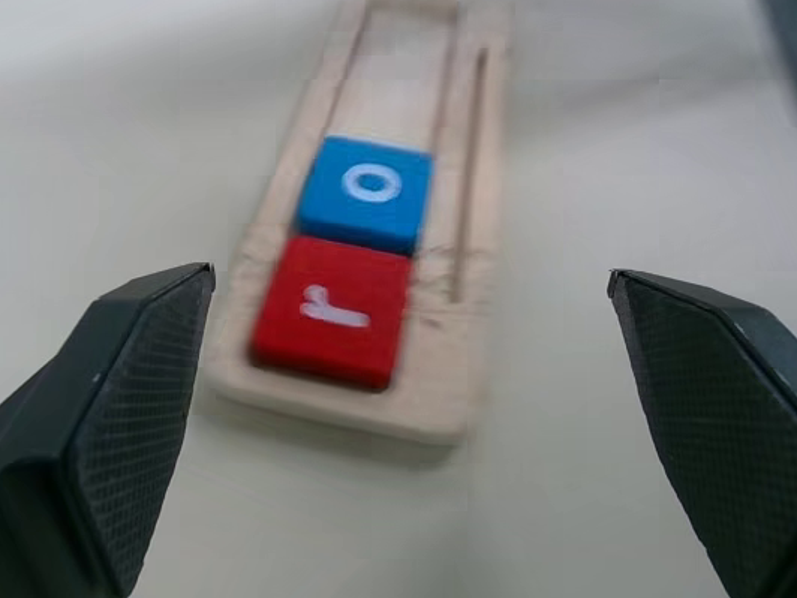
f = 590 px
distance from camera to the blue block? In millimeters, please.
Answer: 145
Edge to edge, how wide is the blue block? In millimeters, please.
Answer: 29
